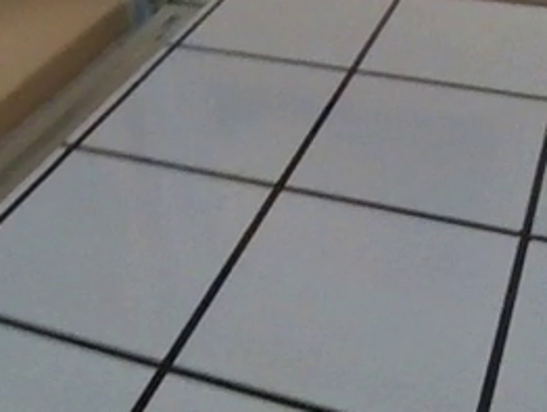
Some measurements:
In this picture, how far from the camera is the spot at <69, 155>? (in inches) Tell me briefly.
The spot at <69, 155> has a depth from the camera of 14 inches.

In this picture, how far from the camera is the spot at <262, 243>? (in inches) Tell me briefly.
The spot at <262, 243> has a depth from the camera of 12 inches.

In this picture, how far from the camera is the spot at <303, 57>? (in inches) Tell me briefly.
The spot at <303, 57> has a depth from the camera of 17 inches.

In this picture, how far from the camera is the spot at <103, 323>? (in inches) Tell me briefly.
The spot at <103, 323> has a depth from the camera of 11 inches.

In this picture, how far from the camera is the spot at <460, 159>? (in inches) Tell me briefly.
The spot at <460, 159> has a depth from the camera of 14 inches.

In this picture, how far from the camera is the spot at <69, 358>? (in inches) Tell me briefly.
The spot at <69, 358> has a depth from the camera of 11 inches.

